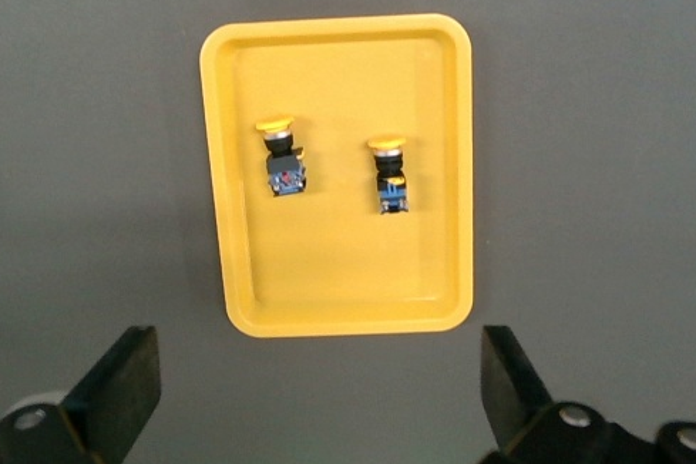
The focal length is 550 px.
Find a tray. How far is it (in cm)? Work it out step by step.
Position in the image: (342, 272)
Opposite edges: (333, 19), (347, 335)
Size in pixels = sqrt((347 - 333)**2 + (335 - 19)**2) = 316 px
Real size ~ 33.7 cm
Depth = focal length * real size / size in pixels = 550 * 33.7 / 316 = 58.7 cm
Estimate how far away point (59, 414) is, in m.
0.11
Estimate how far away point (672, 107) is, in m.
0.56
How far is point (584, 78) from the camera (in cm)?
56.2
